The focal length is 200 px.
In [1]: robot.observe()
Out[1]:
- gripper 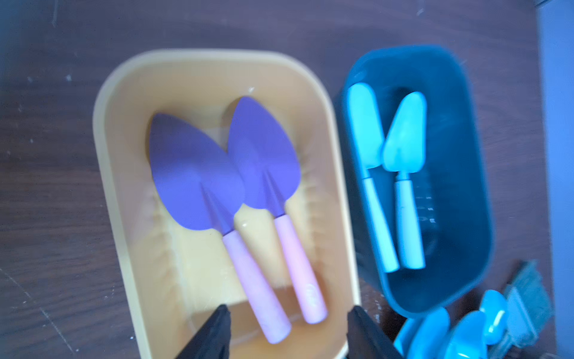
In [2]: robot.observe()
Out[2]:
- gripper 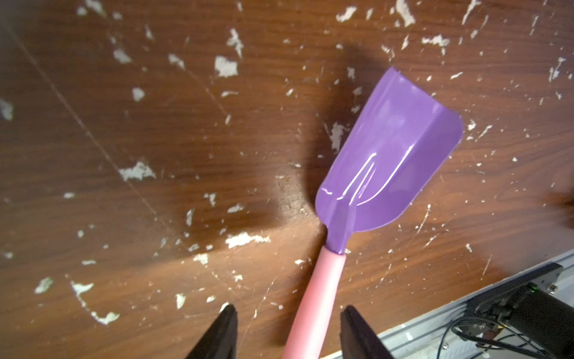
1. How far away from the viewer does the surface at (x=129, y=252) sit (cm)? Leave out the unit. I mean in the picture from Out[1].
12.6
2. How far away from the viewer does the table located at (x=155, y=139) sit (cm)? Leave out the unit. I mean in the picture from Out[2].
9.5
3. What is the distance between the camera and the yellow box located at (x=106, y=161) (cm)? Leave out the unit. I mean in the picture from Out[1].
12.1
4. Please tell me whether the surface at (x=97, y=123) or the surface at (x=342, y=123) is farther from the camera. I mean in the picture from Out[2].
surface at (x=342, y=123)
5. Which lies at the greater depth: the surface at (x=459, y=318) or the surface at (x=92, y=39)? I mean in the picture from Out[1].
surface at (x=459, y=318)
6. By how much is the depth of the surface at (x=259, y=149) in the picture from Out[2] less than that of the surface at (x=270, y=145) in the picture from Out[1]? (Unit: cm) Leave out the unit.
8.5
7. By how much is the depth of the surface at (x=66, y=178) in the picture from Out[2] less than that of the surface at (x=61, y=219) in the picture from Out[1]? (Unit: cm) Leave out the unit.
8.0
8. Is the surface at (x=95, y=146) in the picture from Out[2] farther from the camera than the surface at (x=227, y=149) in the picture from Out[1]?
Nope
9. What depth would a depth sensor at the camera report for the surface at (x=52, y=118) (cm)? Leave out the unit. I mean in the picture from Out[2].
8.1
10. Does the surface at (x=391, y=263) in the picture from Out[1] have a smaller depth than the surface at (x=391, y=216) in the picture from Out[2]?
Nope
